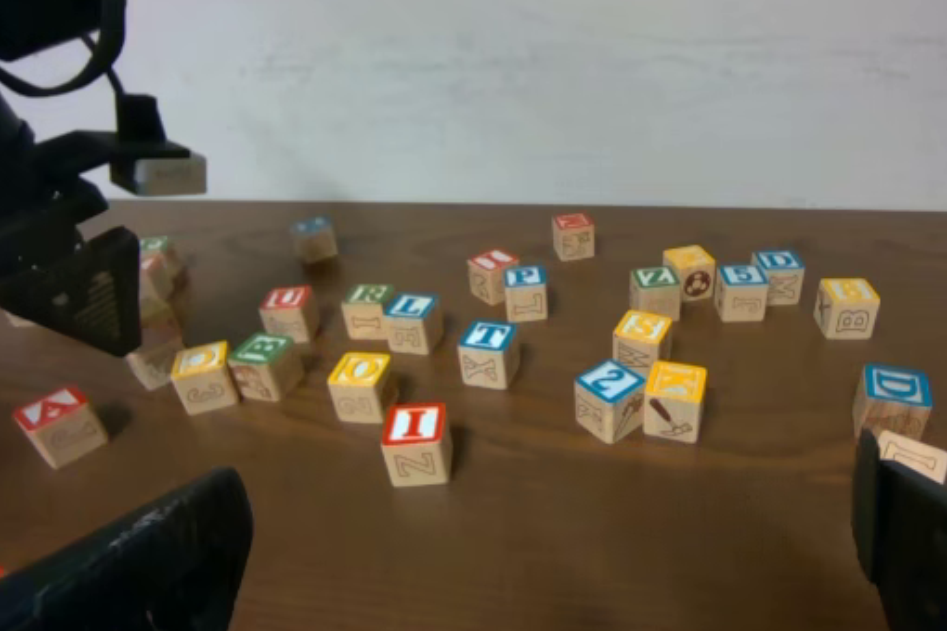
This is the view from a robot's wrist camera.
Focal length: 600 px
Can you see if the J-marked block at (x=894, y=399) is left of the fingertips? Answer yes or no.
no
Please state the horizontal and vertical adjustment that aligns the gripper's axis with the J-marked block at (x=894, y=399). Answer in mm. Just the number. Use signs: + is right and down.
177, 102
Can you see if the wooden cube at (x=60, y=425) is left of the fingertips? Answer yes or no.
yes
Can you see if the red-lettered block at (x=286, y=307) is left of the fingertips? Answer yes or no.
yes
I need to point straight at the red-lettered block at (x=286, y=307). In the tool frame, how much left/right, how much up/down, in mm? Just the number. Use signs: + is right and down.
-182, 103
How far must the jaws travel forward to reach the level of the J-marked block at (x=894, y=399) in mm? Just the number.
190
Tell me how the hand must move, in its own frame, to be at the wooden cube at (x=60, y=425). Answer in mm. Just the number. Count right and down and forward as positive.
-270, 127, 197
